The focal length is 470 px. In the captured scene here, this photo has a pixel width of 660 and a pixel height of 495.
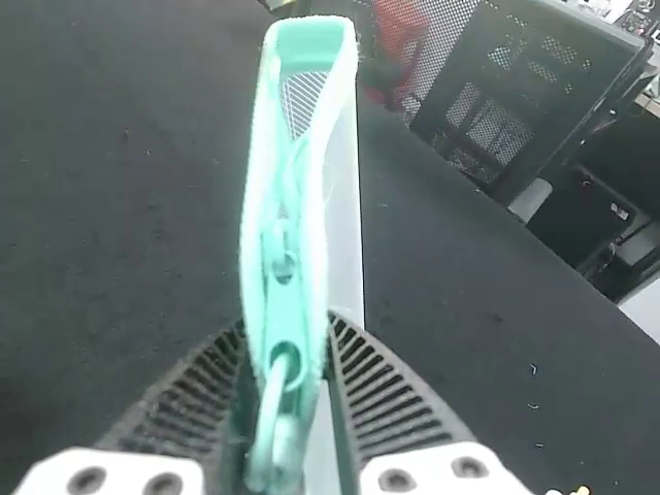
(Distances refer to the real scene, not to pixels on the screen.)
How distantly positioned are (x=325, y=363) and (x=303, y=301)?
0.016 meters

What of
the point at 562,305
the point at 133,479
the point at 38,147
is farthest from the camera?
the point at 562,305

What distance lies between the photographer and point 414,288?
0.354 meters

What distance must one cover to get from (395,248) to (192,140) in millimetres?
184

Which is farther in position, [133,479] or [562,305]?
[562,305]

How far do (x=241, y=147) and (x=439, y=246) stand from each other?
18.6 centimetres

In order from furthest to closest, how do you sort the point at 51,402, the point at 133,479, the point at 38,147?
the point at 38,147 → the point at 51,402 → the point at 133,479

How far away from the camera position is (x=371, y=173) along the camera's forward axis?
0.427m

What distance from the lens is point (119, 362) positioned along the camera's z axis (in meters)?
0.251

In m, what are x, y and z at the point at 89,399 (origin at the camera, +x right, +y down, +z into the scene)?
(-0.118, 0.079, 0.235)

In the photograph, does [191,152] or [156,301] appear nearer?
[156,301]

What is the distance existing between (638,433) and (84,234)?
0.405 m

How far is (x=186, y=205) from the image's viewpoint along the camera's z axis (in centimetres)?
33.1

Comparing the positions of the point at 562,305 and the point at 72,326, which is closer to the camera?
the point at 72,326

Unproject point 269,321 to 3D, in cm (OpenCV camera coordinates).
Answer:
(-1.3, 1.8, 10.8)

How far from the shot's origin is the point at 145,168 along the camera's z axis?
341 mm

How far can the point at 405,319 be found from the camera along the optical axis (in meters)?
0.332

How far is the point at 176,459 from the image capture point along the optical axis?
0.076 metres

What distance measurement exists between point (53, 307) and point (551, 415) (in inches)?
12.66

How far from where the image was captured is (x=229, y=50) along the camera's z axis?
481 mm

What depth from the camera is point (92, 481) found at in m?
0.072

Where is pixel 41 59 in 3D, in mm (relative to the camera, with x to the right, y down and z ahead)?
(-232, -149, 382)

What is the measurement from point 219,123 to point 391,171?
162mm
